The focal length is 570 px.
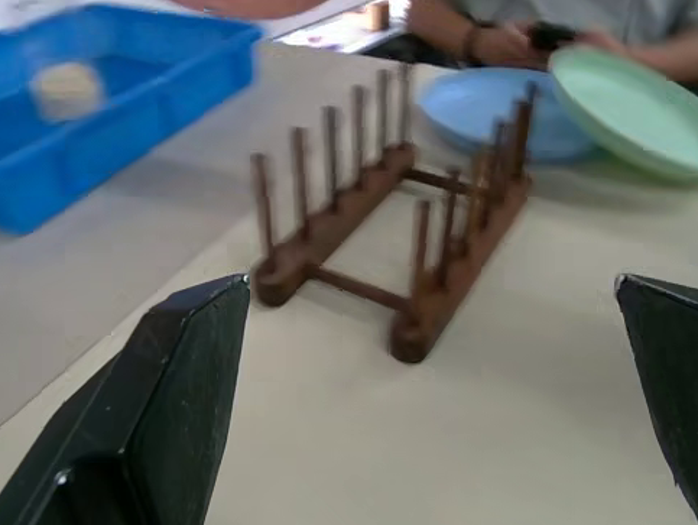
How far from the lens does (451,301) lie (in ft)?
1.124

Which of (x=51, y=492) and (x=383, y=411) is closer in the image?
(x=51, y=492)

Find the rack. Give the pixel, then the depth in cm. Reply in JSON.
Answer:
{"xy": [389, 245], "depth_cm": 40.5}

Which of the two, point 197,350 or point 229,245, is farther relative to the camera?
point 229,245

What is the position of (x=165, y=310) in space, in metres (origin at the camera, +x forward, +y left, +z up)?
(0.079, 0.025, -0.007)

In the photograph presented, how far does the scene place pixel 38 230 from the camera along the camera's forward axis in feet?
1.450

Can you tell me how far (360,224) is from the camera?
428 millimetres

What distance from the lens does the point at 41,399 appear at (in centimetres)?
31.2

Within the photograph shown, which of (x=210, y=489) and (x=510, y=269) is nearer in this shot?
(x=210, y=489)

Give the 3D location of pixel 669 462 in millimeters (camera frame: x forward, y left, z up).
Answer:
(82, -49, -30)

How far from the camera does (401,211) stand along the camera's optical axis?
0.439 metres

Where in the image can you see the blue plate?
(483, 112)

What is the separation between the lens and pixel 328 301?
0.364 m

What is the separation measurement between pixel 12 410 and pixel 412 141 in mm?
374

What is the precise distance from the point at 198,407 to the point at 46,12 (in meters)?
0.570

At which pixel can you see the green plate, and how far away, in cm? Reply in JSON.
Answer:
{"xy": [642, 112], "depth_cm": 55.3}

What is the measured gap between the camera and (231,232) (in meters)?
0.429

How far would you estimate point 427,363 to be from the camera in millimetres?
318

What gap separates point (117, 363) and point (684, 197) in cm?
48.2

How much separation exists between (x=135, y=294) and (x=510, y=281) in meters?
0.245
